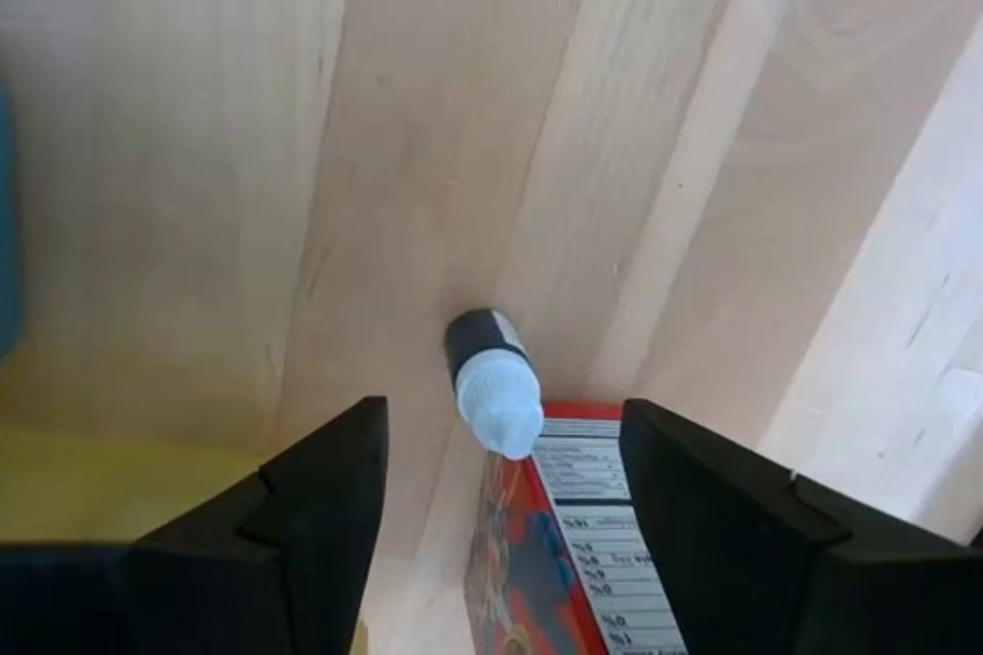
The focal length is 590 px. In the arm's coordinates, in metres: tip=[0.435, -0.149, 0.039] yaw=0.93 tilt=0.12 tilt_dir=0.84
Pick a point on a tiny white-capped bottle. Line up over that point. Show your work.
Tiny white-capped bottle: at (492, 375)
Going straight down, the gripper lands at: (504, 405)
Gap right in the picture ~ -0.002 m
Gap up in the picture ~ 0.002 m
Picture right, in the arm's axes = (cos(yaw), sin(yaw)) = (cos(0.93), sin(0.93)) = (0.598, 0.802)
Picture up, in the arm's axes = (-sin(yaw), cos(yaw)) = (-0.802, 0.598)
Move = gap right * picture right + gap up * picture up = -0.002 * (0.598, 0.802) + 0.002 * (-0.802, 0.598) = (-0.003, 0.000) m
New position = tip + move = (0.435, -0.149) + (-0.003, 0.000) = (0.432, -0.149) m
Length of the move = sqrt((-0.003)**2 + 0.000**2) = 0.003 m
Lined up to begin with (within 0.02 m)? 0.003 < 0.02, so yes
